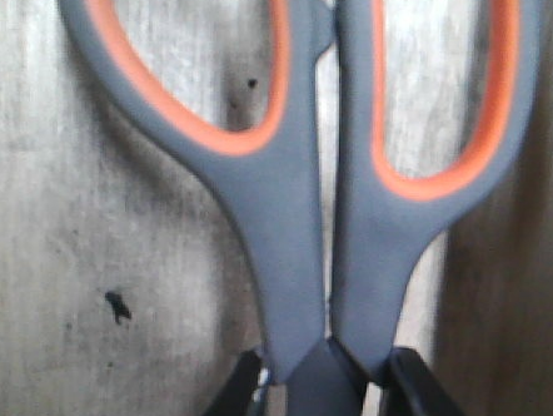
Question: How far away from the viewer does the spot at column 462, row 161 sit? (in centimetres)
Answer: 11.4

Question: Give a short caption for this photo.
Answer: Scissors with grey and orange handles, up close

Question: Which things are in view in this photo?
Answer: A pair of grey and orange scissors, a pale speckled surface, a brown area on the right, and dark gripper parts at the bottom edge.

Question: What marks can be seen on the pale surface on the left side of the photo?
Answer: The pale, mottled surface has a few small dark specks and blotches on it.

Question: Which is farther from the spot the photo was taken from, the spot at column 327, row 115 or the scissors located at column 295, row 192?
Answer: spot at column 327, row 115

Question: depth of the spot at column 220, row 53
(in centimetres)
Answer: 15.2

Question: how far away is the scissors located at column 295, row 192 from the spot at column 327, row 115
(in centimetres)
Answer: 6.7

